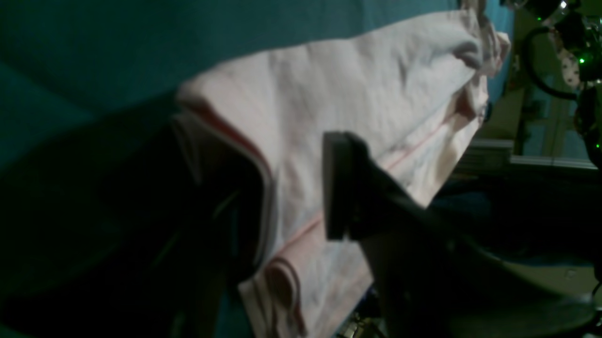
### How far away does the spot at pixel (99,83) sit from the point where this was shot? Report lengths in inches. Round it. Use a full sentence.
In camera coordinates, the spot at pixel (99,83) has a depth of 3 in.

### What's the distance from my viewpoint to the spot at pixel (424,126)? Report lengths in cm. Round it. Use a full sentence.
The camera is separated from the spot at pixel (424,126) by 33 cm.

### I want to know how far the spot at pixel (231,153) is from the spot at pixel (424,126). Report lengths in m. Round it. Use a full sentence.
A string stretched from the spot at pixel (231,153) to the spot at pixel (424,126) would measure 0.30 m.

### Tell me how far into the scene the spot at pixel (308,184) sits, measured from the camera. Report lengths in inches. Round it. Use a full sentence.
The spot at pixel (308,184) sits 6 in from the camera.

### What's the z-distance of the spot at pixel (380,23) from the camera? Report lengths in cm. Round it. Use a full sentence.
The estimated depth of the spot at pixel (380,23) from the camera is 20 cm.

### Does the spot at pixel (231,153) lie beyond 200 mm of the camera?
nope

